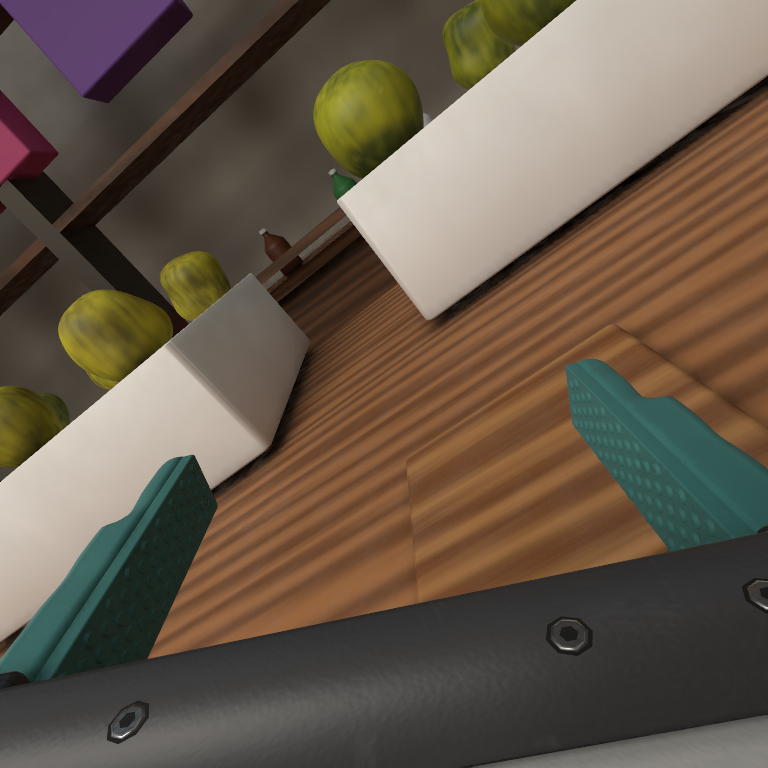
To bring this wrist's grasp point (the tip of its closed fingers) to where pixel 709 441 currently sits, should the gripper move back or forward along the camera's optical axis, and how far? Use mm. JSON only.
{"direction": "back", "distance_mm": 55}

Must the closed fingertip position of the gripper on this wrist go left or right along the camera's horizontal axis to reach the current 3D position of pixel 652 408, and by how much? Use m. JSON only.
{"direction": "right", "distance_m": 0.059}

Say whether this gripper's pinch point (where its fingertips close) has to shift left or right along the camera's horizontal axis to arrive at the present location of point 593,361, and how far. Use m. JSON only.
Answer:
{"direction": "right", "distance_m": 0.058}

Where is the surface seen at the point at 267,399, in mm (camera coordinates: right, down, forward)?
(-231, 31, 1009)

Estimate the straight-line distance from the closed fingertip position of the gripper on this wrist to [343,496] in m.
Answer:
0.492

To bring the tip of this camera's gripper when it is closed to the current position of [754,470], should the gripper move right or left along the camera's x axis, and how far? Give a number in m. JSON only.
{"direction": "right", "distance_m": 0.064}

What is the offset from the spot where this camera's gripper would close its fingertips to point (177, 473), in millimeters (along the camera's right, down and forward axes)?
(-57, 9, -9)

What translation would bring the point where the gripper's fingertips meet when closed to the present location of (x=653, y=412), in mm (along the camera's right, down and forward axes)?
(58, -10, -43)

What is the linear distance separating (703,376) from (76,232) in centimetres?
222.3

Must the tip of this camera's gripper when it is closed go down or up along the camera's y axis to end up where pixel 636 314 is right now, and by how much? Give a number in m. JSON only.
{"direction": "up", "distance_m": 0.087}

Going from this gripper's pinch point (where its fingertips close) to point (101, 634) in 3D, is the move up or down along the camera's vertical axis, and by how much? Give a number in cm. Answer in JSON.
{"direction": "down", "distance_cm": 3.2}

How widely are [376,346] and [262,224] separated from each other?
1.949 meters

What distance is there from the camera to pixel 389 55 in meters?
2.433

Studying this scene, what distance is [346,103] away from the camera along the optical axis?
29.69 inches

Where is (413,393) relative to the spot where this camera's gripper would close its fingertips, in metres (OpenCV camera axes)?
(0.043, -0.003, 0.582)

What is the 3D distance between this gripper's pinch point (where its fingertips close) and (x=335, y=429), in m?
0.684

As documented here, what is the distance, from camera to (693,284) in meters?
0.494

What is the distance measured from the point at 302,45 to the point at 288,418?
2.161 meters

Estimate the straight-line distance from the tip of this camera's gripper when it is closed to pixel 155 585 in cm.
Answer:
6.9

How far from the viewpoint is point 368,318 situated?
1.310m
